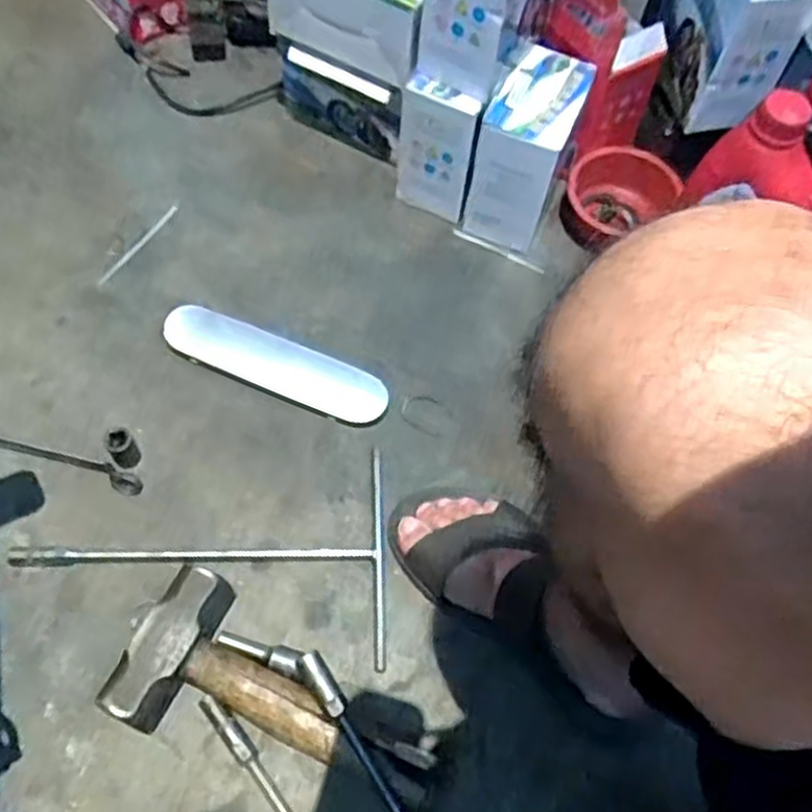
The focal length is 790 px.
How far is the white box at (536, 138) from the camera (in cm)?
79.2
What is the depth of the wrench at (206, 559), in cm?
66.2
